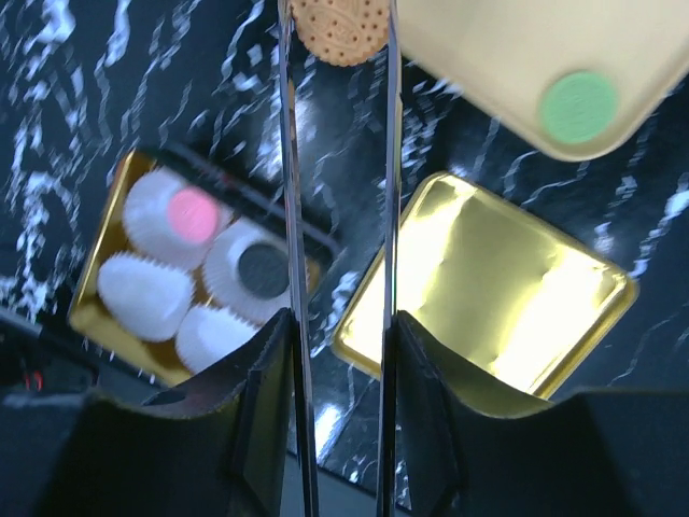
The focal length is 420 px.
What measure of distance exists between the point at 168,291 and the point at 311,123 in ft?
0.617

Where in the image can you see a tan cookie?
[341, 30]

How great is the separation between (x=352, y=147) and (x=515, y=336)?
19.8 cm

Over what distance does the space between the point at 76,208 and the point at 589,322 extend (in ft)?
1.461

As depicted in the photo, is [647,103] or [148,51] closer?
[647,103]

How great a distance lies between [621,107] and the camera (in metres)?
0.271

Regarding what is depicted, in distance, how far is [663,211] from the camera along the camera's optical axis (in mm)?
291

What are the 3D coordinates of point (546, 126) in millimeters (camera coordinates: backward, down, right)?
(-279, -91, 132)

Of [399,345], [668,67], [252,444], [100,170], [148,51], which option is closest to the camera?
[252,444]

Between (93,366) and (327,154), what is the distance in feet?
1.085

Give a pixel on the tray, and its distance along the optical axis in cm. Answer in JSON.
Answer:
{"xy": [484, 44], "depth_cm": 27.6}

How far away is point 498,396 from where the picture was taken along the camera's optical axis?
73 millimetres

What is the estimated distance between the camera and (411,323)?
125 mm

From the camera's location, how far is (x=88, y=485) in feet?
0.117

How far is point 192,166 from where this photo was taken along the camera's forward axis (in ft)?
1.050

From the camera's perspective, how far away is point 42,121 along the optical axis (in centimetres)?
35.6

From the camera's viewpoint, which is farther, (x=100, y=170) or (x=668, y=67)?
(x=100, y=170)

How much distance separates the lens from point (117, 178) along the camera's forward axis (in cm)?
30.9

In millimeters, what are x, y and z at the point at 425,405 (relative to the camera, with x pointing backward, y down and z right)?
(-84, 29, 15)
